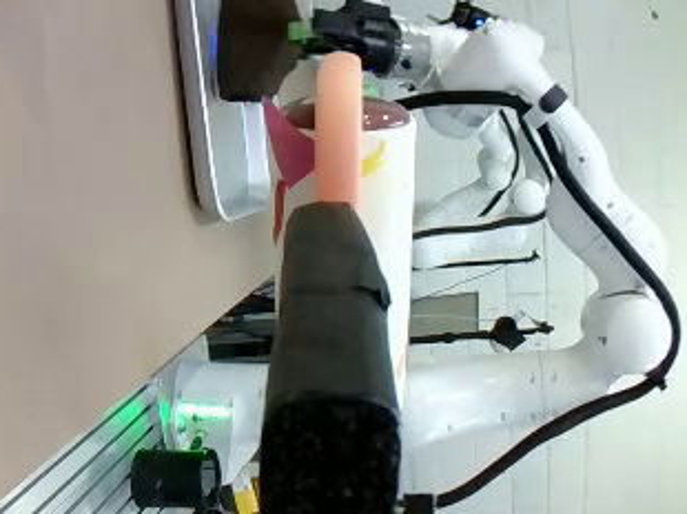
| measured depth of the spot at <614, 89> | 399 cm |
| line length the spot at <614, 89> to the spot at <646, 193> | 56 cm |
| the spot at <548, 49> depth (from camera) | 403 cm |
